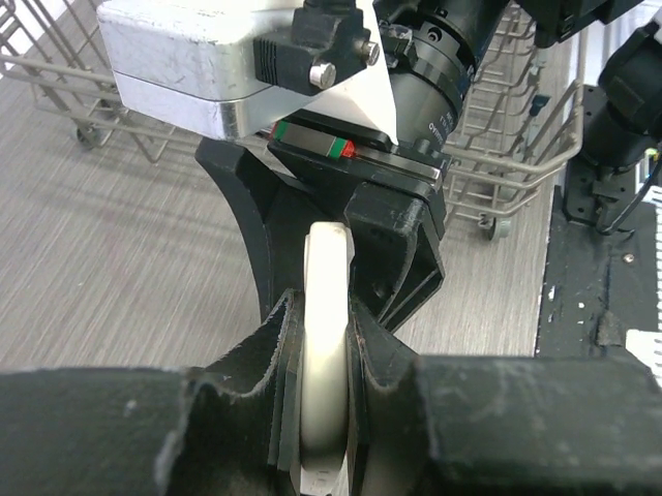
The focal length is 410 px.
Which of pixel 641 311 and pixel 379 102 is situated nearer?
pixel 379 102

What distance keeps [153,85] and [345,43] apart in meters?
0.045

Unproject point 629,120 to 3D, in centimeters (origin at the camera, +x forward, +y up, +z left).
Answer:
(37.6, 12.2, -27.9)

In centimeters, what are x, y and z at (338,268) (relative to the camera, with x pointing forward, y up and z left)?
(11.7, -0.5, -0.2)

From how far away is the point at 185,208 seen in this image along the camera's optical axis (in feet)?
1.434

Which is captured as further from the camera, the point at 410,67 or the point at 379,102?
the point at 410,67

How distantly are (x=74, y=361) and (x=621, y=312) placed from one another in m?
0.510

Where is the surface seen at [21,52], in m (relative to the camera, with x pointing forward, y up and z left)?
(0.546, 0.269, 0.422)

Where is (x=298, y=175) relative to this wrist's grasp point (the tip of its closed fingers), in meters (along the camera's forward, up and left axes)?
(0.000, 0.046, 0.009)

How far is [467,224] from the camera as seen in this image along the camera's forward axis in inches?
16.74

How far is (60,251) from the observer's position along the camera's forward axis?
41.6cm

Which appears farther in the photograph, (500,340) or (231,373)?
(500,340)

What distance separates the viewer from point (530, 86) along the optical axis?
1.442 feet

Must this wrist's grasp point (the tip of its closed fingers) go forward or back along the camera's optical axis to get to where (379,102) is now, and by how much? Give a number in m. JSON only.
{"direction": "back", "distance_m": 0.029}

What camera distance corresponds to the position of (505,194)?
0.431m

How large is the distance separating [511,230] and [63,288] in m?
0.457

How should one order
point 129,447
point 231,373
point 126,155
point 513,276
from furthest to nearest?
point 126,155 → point 513,276 → point 231,373 → point 129,447

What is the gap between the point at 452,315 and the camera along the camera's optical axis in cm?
38.3

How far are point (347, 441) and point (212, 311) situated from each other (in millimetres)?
310

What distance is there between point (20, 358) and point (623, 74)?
0.602 metres

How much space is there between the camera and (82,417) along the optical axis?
0.103 feet

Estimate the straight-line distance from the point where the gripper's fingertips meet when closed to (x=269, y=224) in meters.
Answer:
0.037

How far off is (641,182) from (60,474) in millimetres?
543

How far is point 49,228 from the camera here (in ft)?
1.403

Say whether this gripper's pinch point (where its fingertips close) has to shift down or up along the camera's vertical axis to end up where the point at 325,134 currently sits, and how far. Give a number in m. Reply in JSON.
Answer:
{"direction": "up", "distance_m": 0.056}

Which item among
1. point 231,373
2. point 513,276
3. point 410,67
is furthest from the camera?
point 513,276

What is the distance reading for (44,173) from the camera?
459 millimetres
